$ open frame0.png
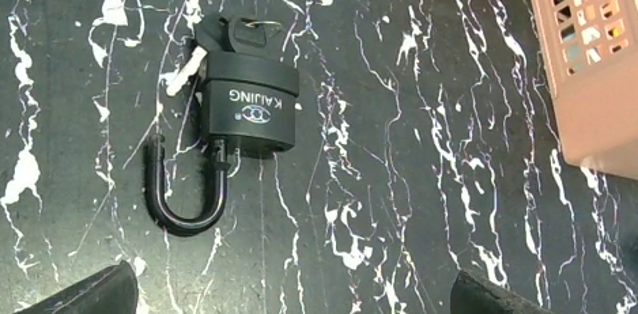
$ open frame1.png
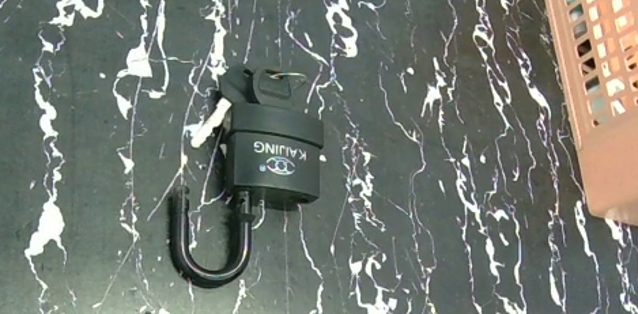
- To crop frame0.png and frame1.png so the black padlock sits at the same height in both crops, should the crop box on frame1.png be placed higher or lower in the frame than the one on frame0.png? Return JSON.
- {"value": "lower"}
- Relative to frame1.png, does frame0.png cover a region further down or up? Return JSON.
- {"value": "down"}
